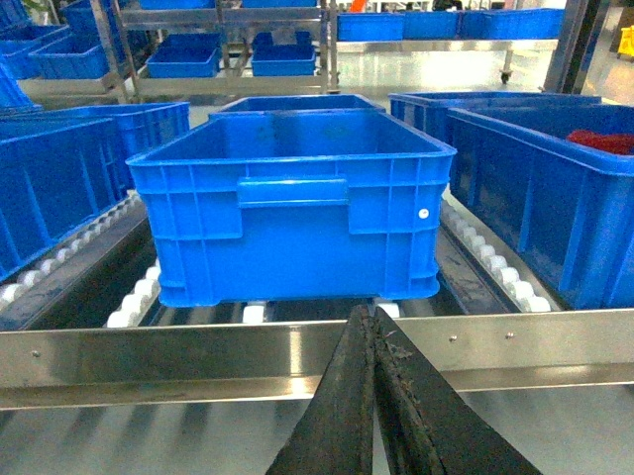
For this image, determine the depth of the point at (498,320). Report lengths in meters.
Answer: 0.385 m
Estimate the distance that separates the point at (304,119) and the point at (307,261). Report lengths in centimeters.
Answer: 45.5 cm
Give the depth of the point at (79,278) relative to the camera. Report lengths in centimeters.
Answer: 50.3 cm
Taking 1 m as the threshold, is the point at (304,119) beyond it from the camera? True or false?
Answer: False
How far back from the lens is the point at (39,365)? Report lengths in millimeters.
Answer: 401 mm
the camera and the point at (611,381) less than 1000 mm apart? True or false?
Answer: True
